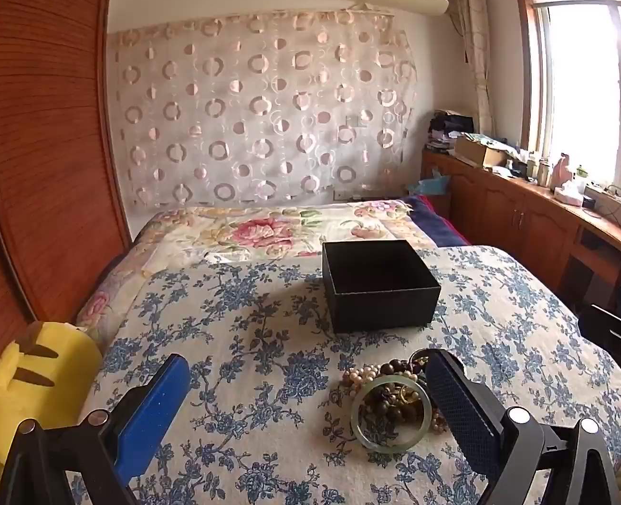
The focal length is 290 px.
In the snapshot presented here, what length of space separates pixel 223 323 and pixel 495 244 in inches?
67.52

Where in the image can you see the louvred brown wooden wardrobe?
(37, 138)

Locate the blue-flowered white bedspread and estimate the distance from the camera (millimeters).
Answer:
(261, 425), 228 millimeters

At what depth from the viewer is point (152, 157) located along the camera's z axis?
6.272 feet

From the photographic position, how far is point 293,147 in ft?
6.859

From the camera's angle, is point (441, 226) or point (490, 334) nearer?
point (490, 334)

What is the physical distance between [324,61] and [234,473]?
227.5 cm

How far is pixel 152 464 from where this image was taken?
0.584ft

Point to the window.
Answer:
[595,91]

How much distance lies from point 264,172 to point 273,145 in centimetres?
21.8

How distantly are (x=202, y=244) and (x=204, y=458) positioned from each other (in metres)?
1.100

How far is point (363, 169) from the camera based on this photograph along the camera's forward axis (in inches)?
87.52

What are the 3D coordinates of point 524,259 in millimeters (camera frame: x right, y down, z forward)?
(1174, 15, 1304)

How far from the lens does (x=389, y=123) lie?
6.809ft

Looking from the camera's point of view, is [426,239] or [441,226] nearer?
[426,239]

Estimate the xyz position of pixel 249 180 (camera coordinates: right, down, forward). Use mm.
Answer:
(-454, -546, 2140)

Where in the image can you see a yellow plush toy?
(23, 392)

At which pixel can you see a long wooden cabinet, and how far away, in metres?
(524, 215), 1.277 metres

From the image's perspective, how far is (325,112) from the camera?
2000mm

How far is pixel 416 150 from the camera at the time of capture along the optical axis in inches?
87.43

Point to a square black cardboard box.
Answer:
(381, 284)

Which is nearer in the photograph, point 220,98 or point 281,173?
point 220,98

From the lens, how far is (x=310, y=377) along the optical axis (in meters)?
0.280
